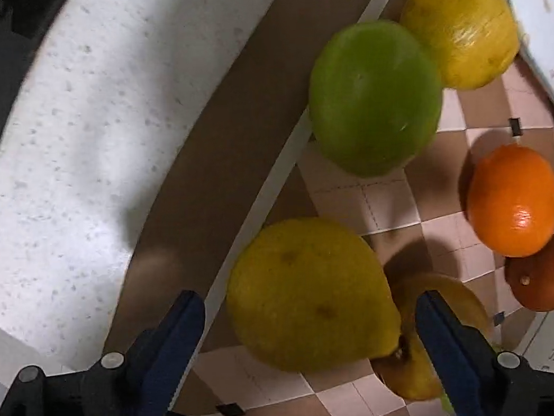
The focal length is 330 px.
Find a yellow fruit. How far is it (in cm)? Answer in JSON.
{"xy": [310, 303], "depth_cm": 9.1}
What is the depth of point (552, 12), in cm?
14.8
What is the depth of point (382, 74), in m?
0.10
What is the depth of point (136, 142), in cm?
11.5
